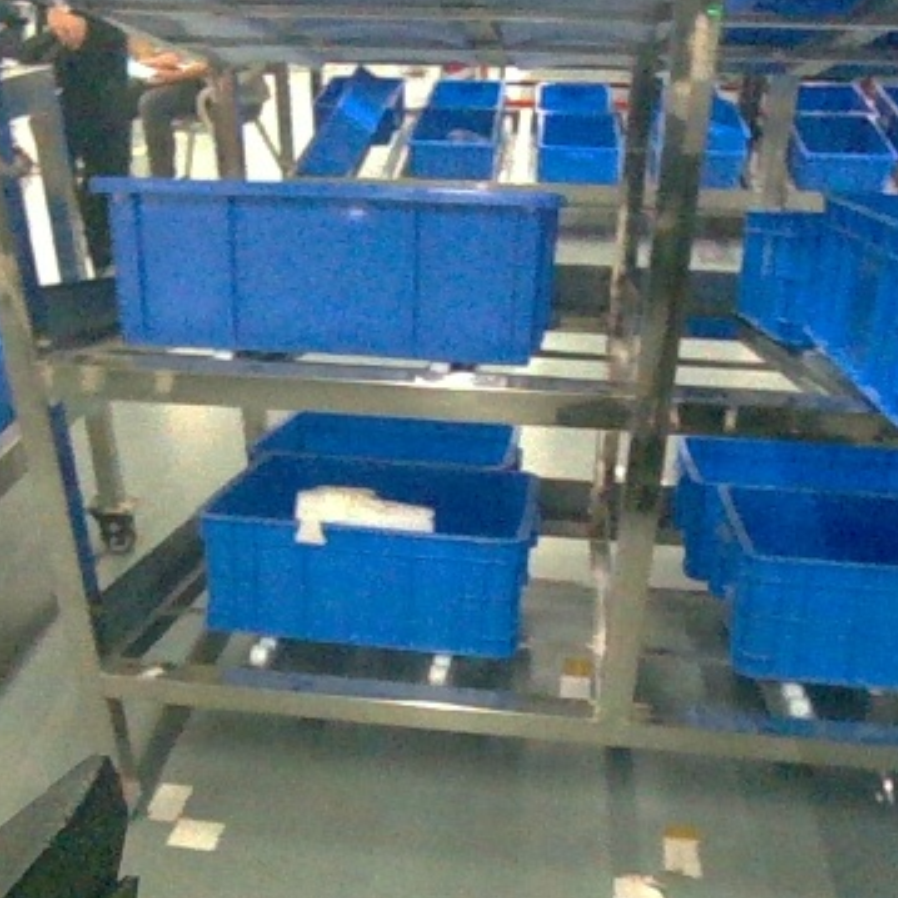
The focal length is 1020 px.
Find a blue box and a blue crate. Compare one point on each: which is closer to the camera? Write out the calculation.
Blue box: pixel (261, 266), depth ≈ 104.4 cm
Blue crate: pixel (376, 589), depth ≈ 128.5 cm
Compare the depths: 104.4 < 128.5
Closer to the camera: blue box
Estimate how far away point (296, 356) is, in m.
1.101
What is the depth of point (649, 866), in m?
1.353
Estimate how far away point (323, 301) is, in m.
1.049
